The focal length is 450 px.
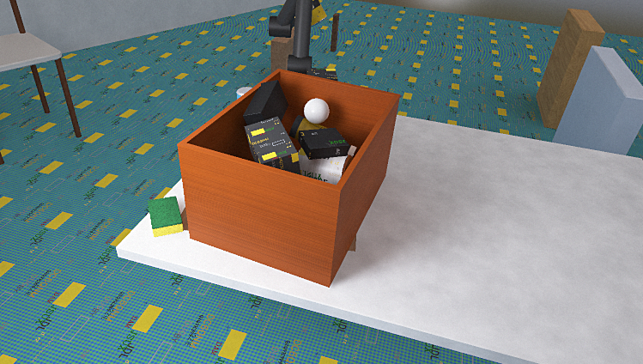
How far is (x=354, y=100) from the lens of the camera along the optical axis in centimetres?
104.8

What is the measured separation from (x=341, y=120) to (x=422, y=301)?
0.470 meters

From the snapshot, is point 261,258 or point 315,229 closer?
point 315,229

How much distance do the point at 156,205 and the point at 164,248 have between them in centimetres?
10.7

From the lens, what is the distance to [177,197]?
3.327 ft

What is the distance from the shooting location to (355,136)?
43.20 inches

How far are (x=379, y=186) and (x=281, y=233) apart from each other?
35.6cm

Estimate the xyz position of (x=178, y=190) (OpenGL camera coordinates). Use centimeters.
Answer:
(-32.7, -1.9, -103.5)

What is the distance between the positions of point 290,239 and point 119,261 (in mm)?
1157

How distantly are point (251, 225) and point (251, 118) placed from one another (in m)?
0.235

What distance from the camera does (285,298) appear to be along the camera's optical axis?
2.688ft

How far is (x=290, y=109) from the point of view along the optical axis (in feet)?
3.689

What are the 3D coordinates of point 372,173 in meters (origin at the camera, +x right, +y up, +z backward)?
(0.104, 0.017, -0.937)

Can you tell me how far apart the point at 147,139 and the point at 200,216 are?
1737mm

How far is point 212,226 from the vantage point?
33.85 inches

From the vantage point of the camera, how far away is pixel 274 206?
0.772m

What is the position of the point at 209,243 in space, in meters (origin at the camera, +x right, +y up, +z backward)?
(-0.220, -0.121, -0.890)

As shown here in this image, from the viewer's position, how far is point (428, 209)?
104.2cm

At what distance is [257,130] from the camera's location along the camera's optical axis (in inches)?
34.78
